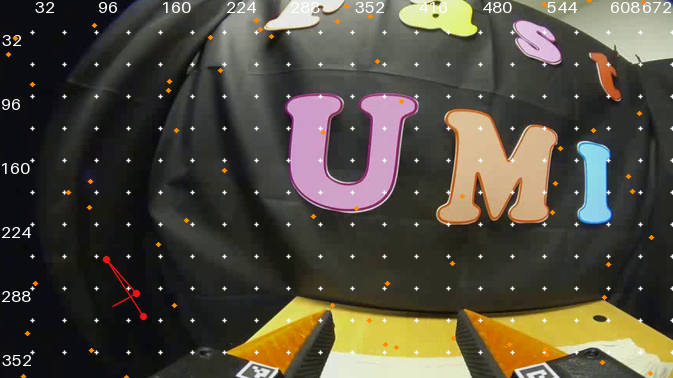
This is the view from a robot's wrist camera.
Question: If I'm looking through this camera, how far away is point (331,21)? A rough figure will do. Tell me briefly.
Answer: Around 576 mm.

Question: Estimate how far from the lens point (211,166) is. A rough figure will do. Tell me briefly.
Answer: Its depth is about 625 mm.

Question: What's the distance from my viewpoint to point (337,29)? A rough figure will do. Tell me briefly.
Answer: It's 570 mm away.

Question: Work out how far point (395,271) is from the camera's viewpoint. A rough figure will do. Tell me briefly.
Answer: Roughly 549 mm from the viewpoint.

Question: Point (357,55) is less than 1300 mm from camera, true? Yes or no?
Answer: Yes.

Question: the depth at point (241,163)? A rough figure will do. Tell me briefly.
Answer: Roughly 623 mm from the viewpoint.

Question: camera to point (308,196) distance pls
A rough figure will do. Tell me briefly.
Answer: 581 mm from the camera.

